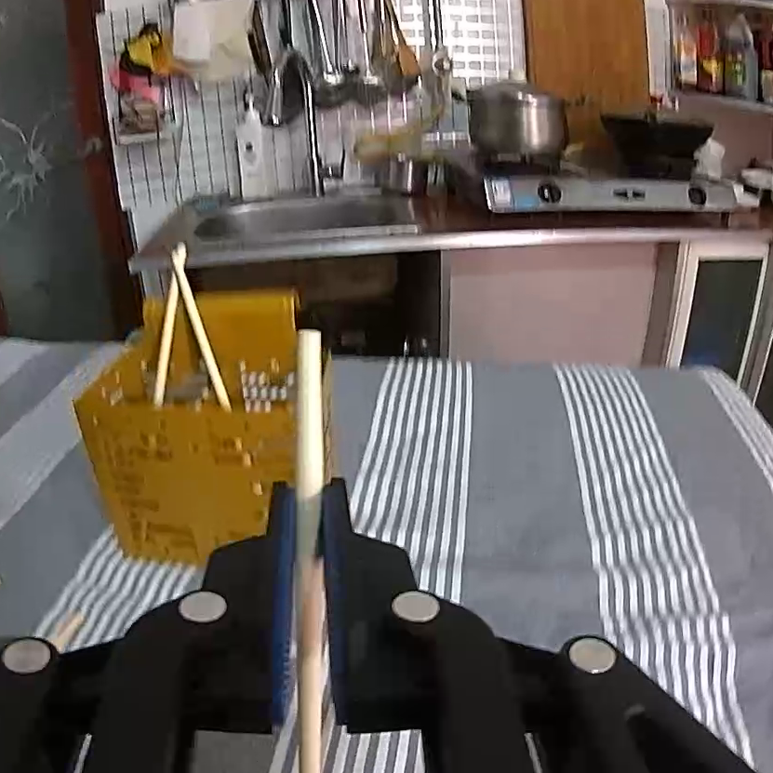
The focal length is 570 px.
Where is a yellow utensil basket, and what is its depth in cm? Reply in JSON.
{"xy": [186, 476], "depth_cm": 32.8}
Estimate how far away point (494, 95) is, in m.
1.15
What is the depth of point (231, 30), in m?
1.28
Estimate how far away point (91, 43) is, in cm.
140.3
